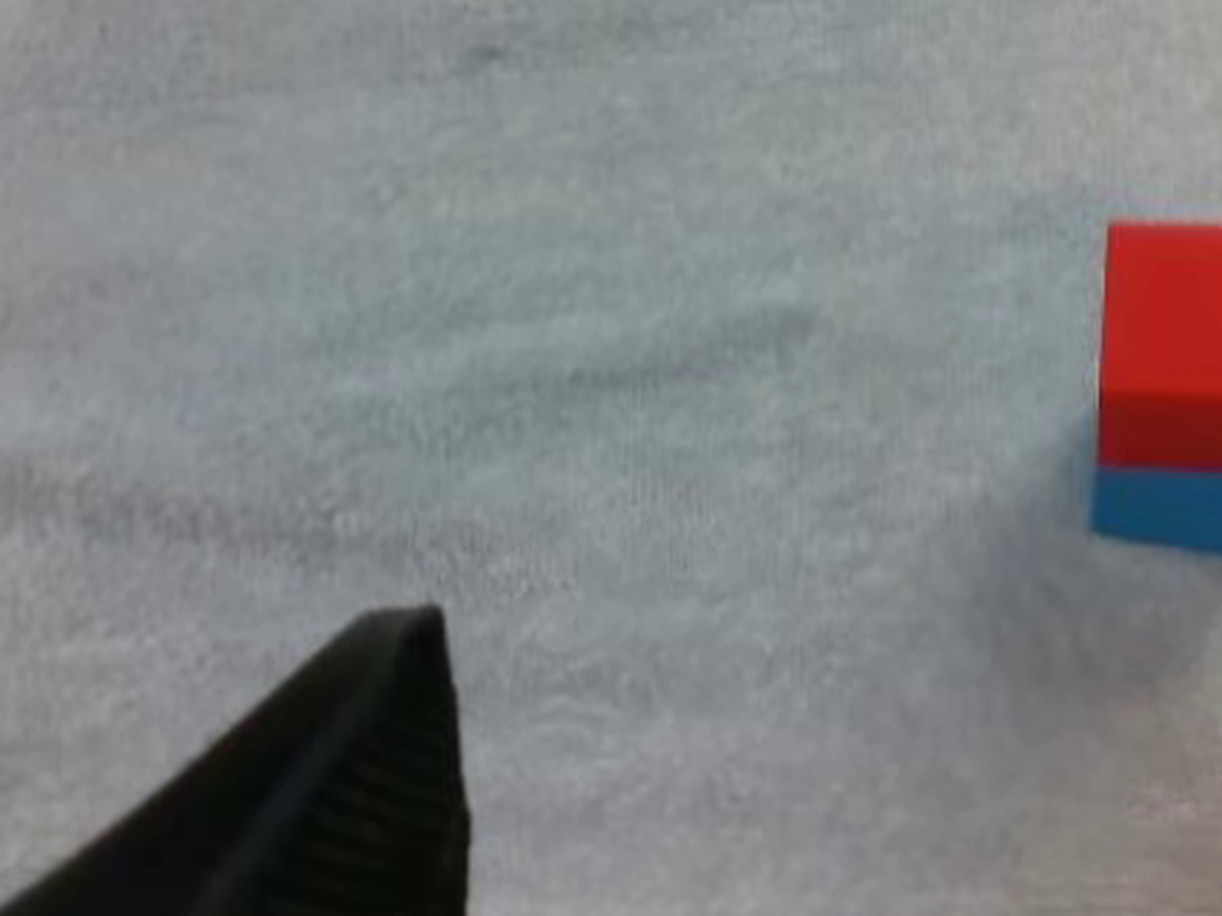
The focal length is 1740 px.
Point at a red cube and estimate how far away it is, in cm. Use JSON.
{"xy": [1206, 344], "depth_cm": 33.9}
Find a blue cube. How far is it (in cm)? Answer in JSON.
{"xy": [1189, 510], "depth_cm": 38.2}
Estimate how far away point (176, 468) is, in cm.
44.0
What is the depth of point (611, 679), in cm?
40.3
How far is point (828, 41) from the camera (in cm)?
47.4
